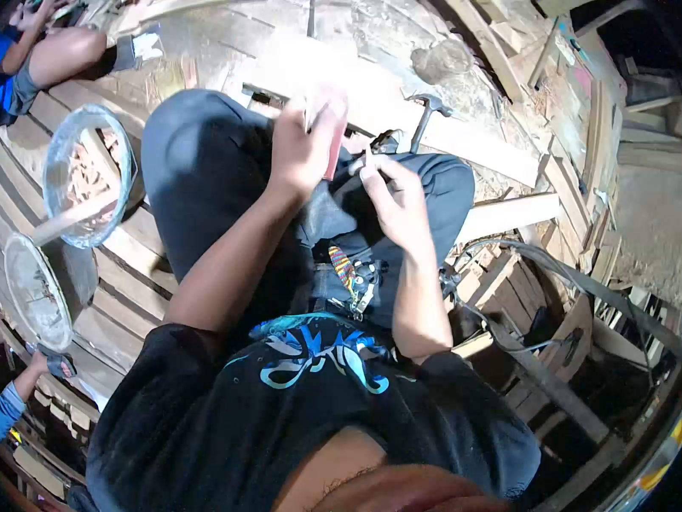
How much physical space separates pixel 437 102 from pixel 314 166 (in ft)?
1.745

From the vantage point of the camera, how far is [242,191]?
0.263 m

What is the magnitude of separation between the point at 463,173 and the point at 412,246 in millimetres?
243

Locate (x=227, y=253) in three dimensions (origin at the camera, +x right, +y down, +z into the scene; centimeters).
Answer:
(-12.6, -0.2, 27.1)

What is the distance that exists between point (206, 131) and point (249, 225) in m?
0.115

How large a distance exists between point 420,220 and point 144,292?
25.76 inches

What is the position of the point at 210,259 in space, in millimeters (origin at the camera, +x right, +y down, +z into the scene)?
(-151, 4, 276)

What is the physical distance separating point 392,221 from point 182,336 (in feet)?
0.889

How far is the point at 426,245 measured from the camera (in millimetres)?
311

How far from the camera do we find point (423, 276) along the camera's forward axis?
0.321 meters

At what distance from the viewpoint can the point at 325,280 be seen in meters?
0.417

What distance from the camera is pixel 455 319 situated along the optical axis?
31.44 inches

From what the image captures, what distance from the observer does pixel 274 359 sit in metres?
0.257

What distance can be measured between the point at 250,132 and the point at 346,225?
271 mm

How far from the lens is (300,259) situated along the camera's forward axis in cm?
41.9

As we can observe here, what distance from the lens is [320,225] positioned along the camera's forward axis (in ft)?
1.519

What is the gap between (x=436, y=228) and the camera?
438 millimetres

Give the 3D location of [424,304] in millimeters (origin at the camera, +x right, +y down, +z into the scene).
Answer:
(114, 66, 340)
